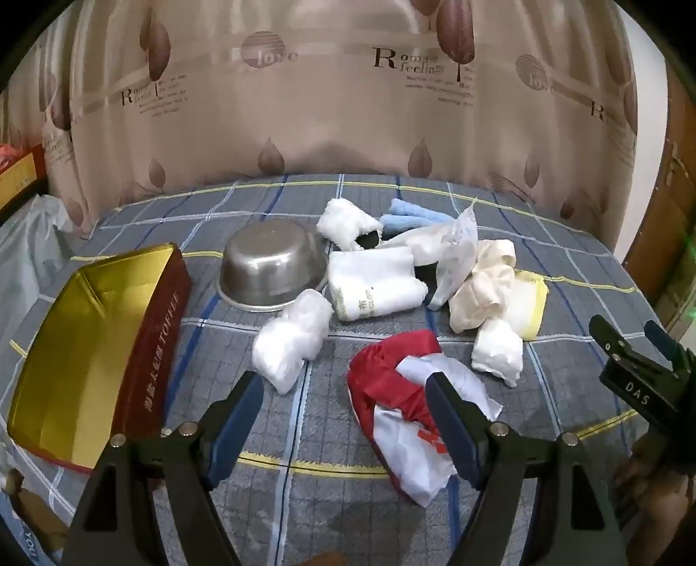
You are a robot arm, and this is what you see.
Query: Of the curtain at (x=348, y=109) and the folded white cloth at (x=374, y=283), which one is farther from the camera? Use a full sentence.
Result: Given the folded white cloth at (x=374, y=283) and the curtain at (x=348, y=109), the farther one from the lens is the curtain.
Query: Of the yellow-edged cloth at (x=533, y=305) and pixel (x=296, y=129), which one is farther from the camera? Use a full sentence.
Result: Given pixel (x=296, y=129) and the yellow-edged cloth at (x=533, y=305), the farther one from the lens is pixel (x=296, y=129).
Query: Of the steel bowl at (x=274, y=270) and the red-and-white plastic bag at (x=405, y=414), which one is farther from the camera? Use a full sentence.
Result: Given the red-and-white plastic bag at (x=405, y=414) and the steel bowl at (x=274, y=270), the farther one from the lens is the steel bowl.
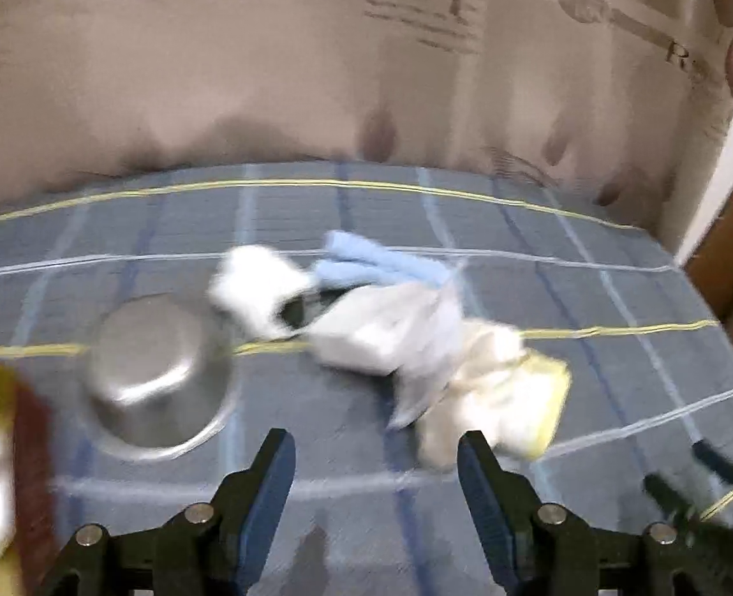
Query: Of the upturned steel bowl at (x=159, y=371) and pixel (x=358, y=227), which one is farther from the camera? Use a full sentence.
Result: Given pixel (x=358, y=227) and the upturned steel bowl at (x=159, y=371), the farther one from the lens is pixel (x=358, y=227).
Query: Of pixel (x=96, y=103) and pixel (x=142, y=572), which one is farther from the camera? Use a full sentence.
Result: Given pixel (x=142, y=572) and pixel (x=96, y=103), the farther one from the lens is pixel (x=96, y=103).
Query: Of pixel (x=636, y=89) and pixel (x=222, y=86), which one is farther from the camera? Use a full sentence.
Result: Given pixel (x=222, y=86) and pixel (x=636, y=89), the farther one from the lens is pixel (x=636, y=89).
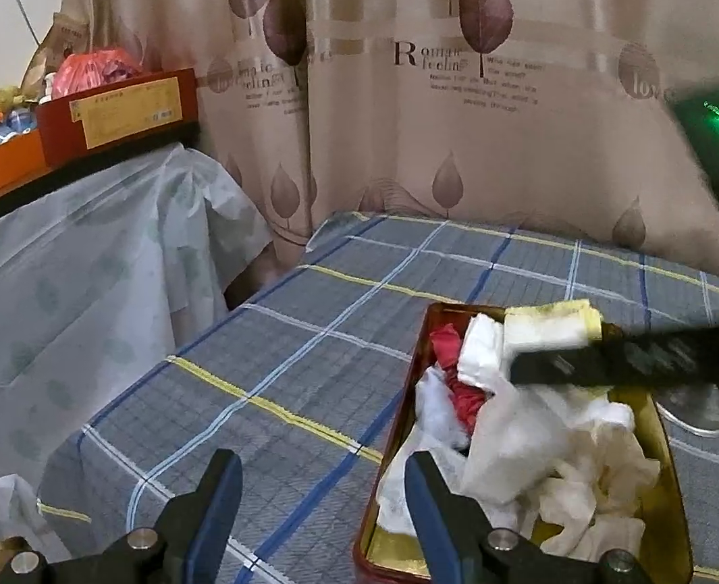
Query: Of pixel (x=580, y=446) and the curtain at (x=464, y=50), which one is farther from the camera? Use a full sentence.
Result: Given the curtain at (x=464, y=50) and pixel (x=580, y=446), the farther one from the lens is the curtain at (x=464, y=50).
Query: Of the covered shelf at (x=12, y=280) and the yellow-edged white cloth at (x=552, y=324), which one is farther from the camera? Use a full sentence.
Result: Given the yellow-edged white cloth at (x=552, y=324) and the covered shelf at (x=12, y=280), the farther one from the lens is the covered shelf.
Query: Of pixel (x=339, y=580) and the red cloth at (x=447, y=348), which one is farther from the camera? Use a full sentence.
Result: Given the red cloth at (x=447, y=348) and pixel (x=339, y=580), the farther one from the lens is the red cloth at (x=447, y=348).
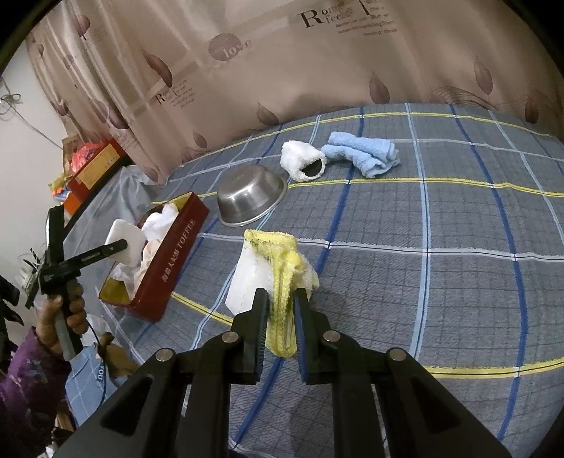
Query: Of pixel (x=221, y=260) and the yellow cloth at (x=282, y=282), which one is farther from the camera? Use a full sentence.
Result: Given the yellow cloth at (x=282, y=282) and pixel (x=221, y=260), the farther one from the lens is pixel (x=221, y=260).
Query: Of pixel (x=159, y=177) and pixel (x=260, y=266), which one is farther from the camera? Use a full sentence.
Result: Given pixel (x=260, y=266) and pixel (x=159, y=177), the farther one from the lens is pixel (x=159, y=177).
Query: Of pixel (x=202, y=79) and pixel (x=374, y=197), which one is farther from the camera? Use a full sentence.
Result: Given pixel (x=374, y=197) and pixel (x=202, y=79), the farther one from the lens is pixel (x=202, y=79).
